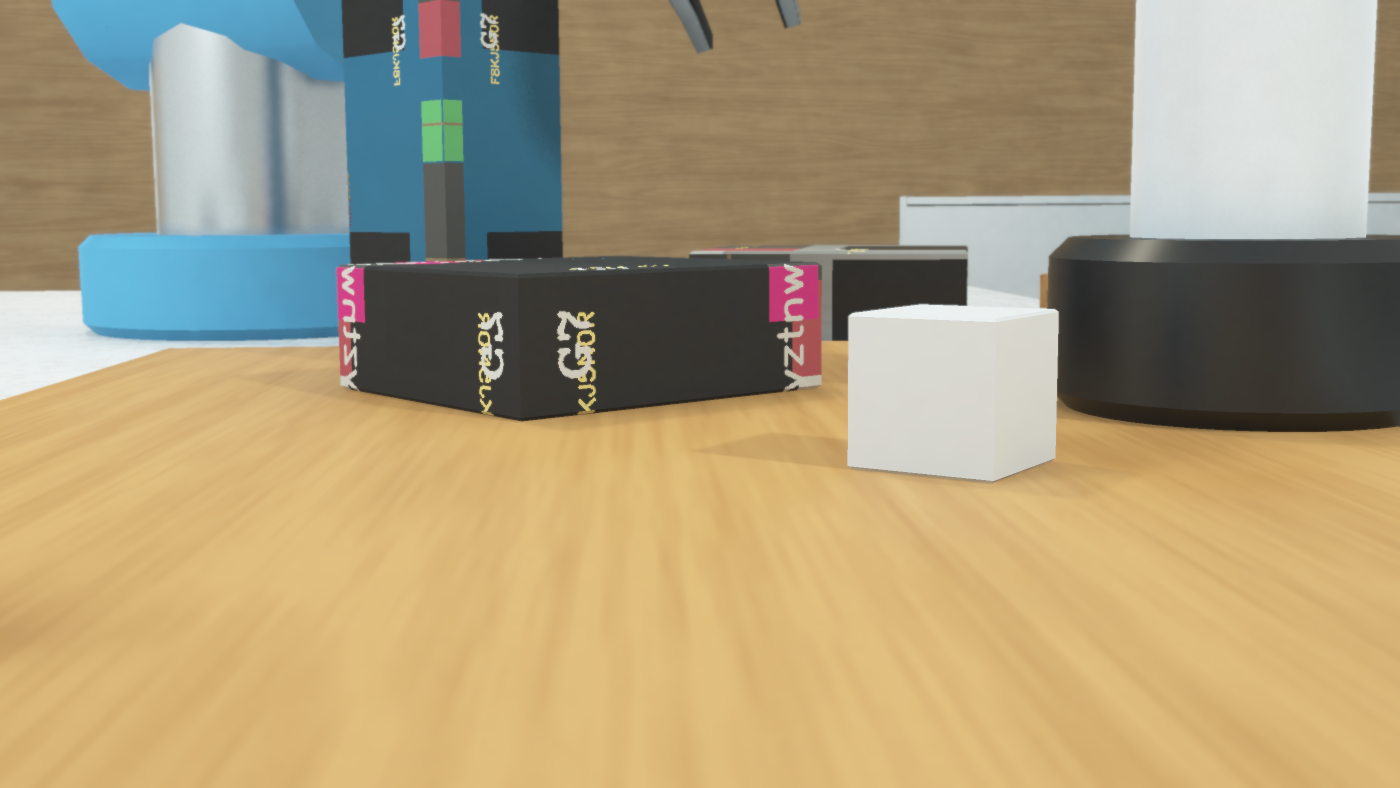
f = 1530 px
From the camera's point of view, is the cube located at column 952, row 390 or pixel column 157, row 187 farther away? Pixel column 157, row 187.
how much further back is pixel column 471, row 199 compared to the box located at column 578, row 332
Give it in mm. About 82 mm.
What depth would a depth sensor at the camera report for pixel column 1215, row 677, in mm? About 136 mm.
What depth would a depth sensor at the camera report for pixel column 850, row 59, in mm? About 2894 mm.
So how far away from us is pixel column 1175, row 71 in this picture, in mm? About 295 mm.
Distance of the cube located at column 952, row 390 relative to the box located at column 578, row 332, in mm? About 98 mm.
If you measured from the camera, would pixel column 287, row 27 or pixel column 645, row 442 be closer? Pixel column 645, row 442.
